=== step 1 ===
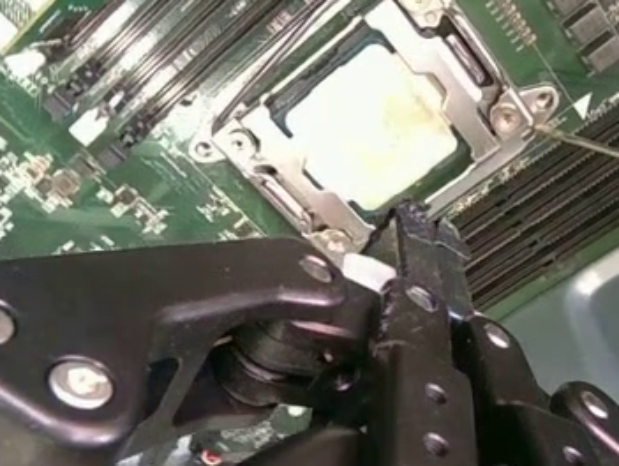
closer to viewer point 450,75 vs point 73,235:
point 450,75
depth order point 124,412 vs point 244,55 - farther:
point 244,55
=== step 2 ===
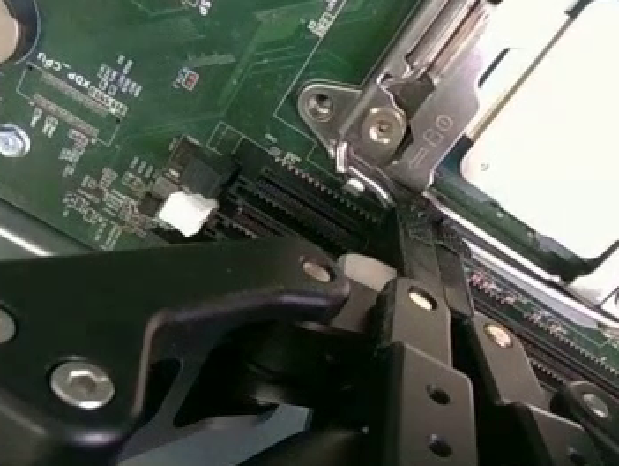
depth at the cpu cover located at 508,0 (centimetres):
12.4
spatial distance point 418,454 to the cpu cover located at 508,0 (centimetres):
8.4
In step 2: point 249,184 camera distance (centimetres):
14.6
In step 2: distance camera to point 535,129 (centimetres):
13.4
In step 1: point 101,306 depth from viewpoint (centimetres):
8.2
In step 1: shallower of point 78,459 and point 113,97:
point 78,459
